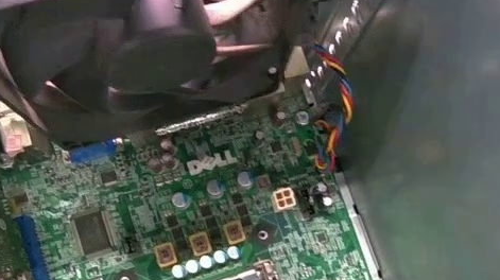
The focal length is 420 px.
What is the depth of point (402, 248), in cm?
20.7
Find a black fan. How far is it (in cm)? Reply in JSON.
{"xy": [122, 59], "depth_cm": 12.2}
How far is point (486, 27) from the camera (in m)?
0.113
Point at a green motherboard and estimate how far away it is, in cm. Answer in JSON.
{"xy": [167, 230], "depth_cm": 22.2}
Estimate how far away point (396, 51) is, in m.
0.158
